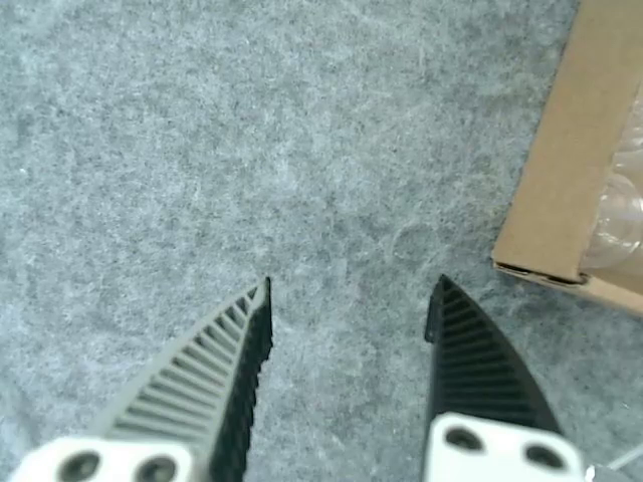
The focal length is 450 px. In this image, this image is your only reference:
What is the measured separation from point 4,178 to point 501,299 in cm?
18.5

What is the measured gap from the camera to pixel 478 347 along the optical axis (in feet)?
0.344

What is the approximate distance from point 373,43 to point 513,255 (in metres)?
0.088

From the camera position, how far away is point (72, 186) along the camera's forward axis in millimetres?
160

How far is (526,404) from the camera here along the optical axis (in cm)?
8.7

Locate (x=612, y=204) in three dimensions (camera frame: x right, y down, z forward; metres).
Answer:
(0.109, -0.015, 0.170)

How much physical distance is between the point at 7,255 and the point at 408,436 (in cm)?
16.2

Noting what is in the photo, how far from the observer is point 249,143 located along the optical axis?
0.529ft

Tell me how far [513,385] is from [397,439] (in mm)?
95

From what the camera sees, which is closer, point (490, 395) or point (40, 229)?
point (490, 395)

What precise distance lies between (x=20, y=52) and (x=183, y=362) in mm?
129

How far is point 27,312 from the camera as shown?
0.534 feet

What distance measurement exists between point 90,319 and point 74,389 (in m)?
0.027

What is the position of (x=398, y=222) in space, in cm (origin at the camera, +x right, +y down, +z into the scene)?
(2.9, -0.8, 16.6)

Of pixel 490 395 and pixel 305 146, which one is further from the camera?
pixel 305 146

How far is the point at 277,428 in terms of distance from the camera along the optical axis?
0.172 m

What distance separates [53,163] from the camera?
159mm

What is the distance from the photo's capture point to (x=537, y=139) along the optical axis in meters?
0.165

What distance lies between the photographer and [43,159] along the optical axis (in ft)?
0.520

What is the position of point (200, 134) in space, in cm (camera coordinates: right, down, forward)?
(-4.2, -3.9, 16.0)
